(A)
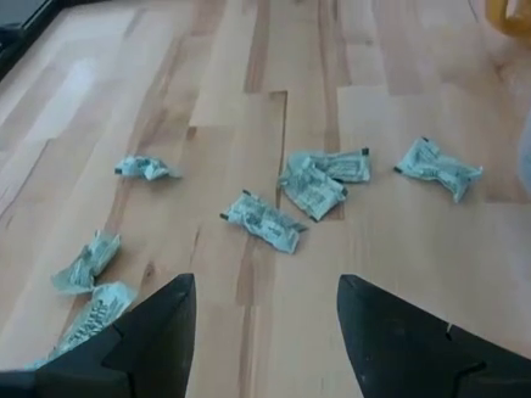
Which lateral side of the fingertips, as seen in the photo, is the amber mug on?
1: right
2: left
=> 1
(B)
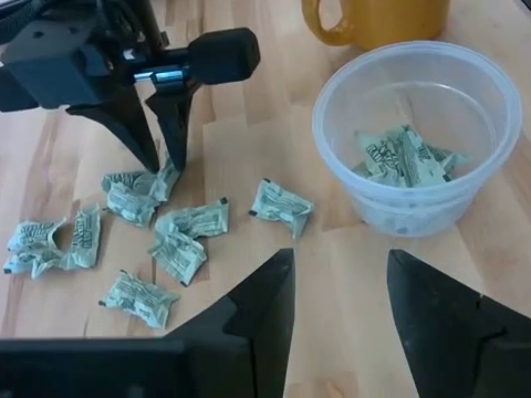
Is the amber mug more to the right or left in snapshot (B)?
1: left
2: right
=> 2
